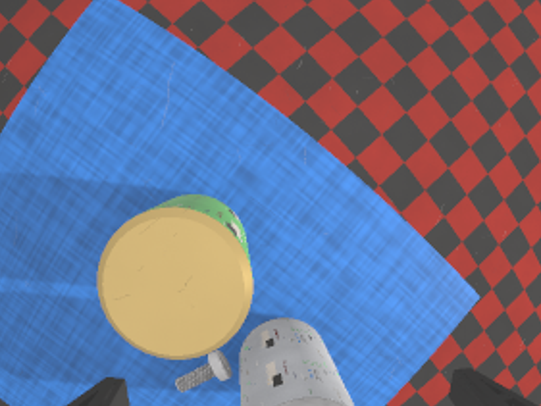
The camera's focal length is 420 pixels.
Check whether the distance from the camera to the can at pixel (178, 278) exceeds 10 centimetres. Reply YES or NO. YES
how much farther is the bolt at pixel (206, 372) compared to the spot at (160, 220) Around 10.4 centimetres deeper.
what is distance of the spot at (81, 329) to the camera The camera is 28.7 centimetres from the spot at (81, 329).
